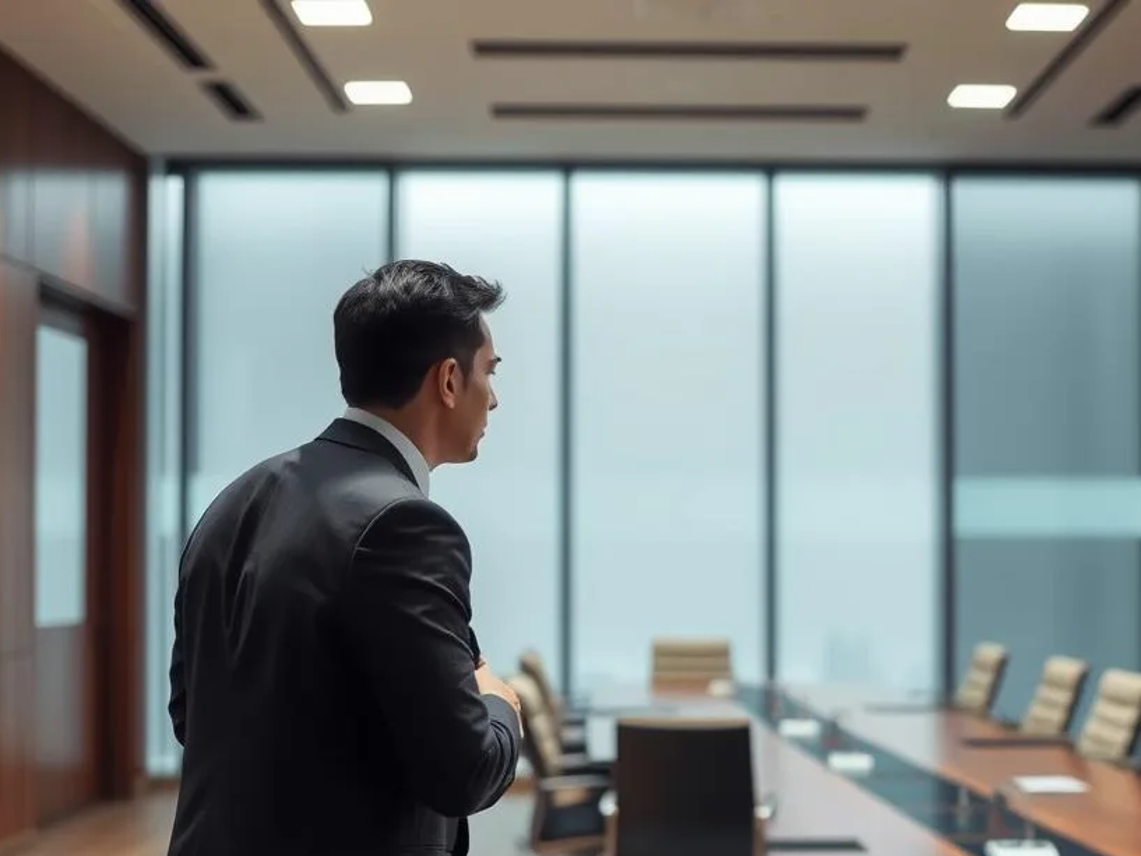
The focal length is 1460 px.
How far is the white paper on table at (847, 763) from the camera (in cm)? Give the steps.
Endpoints: (826, 762), (875, 763)
Actual size: about 17.4 cm
Apparent size = sqrt((875 - 826)^2 + (763 - 762)^2) = 49 px
Distance from the camera = focal length * actual size / apparent size = 1460 * 17.4 / 49 = 518.4 cm
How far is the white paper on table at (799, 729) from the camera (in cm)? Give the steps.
Endpoints: (776, 728), (821, 729)
Actual size: about 19.1 cm
Apparent size = sqrt((821 - 776)^2 + (729 - 728)^2) = 45 px
Distance from the camera = focal length * actual size / apparent size = 1460 * 19.1 / 45 = 619.7 cm
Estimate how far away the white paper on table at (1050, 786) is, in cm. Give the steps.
Endpoints: (1013, 785), (1087, 784)
Actual size: about 23.5 cm
Apparent size = sqrt((1087 - 1013)^2 + (785 - 784)^2) = 74 px
Distance from the camera = focal length * actual size / apparent size = 1460 * 23.5 / 74 = 463.6 cm
